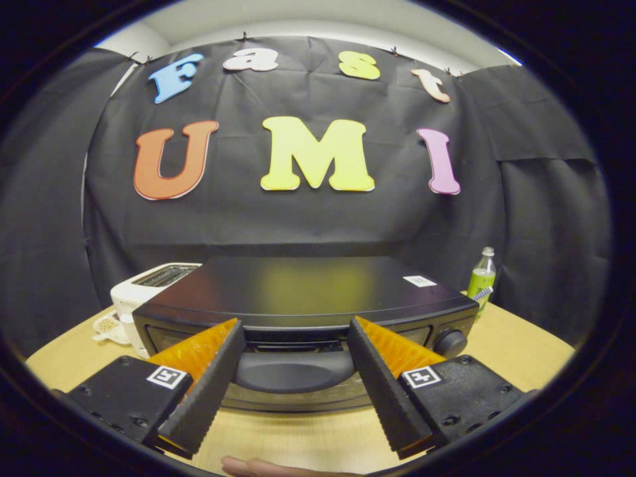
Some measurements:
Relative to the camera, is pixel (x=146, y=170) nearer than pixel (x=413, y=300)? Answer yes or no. no
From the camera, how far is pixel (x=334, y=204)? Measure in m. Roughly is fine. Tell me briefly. Around 0.61 m.
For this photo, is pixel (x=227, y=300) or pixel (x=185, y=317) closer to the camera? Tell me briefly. Going with pixel (x=185, y=317).
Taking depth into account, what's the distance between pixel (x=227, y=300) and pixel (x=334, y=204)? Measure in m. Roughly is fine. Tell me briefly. Just about 0.49 m.
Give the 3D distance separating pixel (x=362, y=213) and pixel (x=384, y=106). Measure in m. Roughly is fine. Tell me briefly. Close to 0.53 m.
